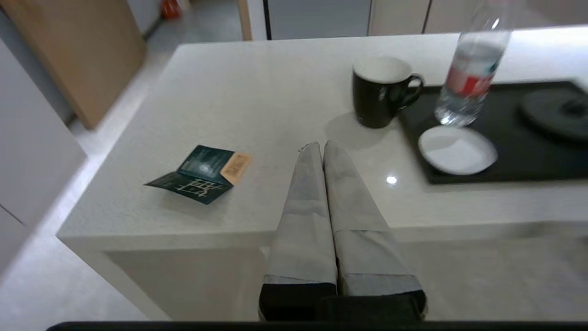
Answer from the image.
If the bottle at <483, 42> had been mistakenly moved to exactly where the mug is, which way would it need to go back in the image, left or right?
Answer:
Right.
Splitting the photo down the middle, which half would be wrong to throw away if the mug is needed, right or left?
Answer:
Right.
